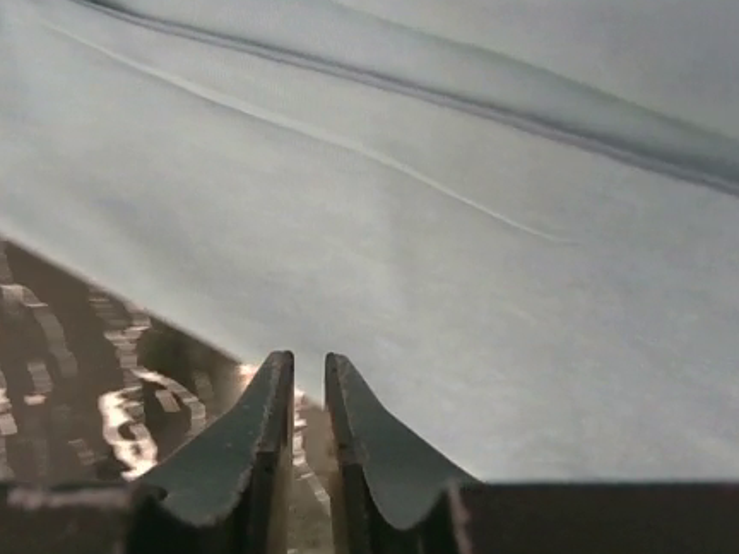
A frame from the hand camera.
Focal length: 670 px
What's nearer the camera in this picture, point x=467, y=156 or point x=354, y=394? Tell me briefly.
The nearer one is point x=354, y=394.

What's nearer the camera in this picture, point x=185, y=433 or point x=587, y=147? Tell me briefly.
The nearer one is point x=587, y=147.

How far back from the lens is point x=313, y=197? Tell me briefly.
The camera is 24.2cm from point x=313, y=197.

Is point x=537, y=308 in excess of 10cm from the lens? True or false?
True

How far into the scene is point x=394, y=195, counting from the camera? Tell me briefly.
Estimated at 23.0cm.

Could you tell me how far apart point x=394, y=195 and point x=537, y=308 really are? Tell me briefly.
Approximately 6.0cm.

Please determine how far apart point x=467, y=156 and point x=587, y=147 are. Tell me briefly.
Around 3.6cm.

